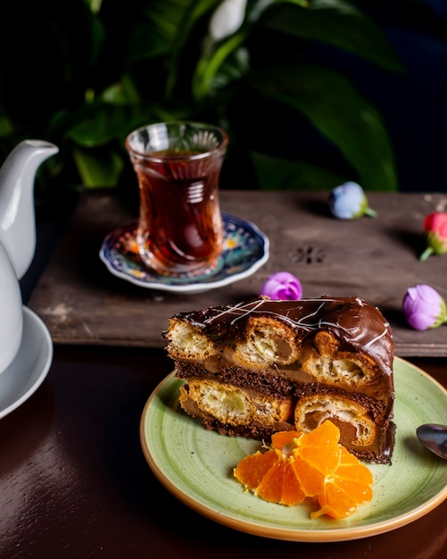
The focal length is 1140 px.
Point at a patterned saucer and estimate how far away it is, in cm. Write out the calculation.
Position in the image: (227, 271)
Edge pixels: (104, 263), (267, 254)
Size in the image = sqrt((267 - 104)^2 + (263 - 254)^2) = 163 px
Physical size: about 10.6 cm
Depth = focal length * physical size / size in the image = 1140 * 10.6 / 163 = 74.1 cm
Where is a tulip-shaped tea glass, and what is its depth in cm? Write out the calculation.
Position in the image: (179, 196)
Edge pixels: (176, 122), (183, 276)
Size in the image = sqrt((183 - 176)^2 + (276 - 122)^2) = 154 px
Physical size: about 9.9 cm
Depth = focal length * physical size / size in the image = 1140 * 9.9 / 154 = 73.3 cm
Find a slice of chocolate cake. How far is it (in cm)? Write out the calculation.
Position in the image: (289, 370)
Edge pixels: (168, 350), (393, 386)
Size in the image = sqrt((393 - 168)^2 + (386 - 350)^2) = 228 px
Physical size: about 11.2 cm
Depth = focal length * physical size / size in the image = 1140 * 11.2 / 228 = 56.0 cm
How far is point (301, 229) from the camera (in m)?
0.809
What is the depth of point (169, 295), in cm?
71.4
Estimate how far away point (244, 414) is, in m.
0.574
